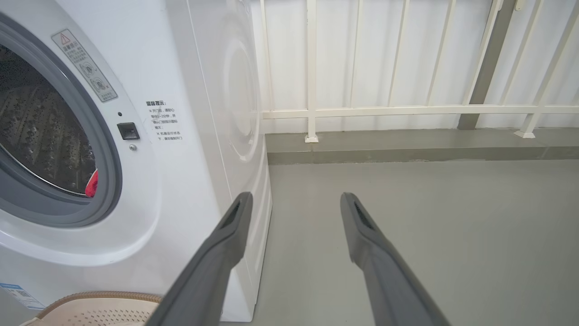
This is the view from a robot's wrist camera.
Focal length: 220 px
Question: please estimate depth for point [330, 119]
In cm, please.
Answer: 133.8

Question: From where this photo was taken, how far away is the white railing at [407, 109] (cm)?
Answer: 115.7

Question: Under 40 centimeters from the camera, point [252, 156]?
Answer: no

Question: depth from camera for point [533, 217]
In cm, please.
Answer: 75.2

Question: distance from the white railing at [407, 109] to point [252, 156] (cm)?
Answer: 99.1

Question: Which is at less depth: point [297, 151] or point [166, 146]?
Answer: point [166, 146]

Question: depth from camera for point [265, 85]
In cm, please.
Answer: 122.4

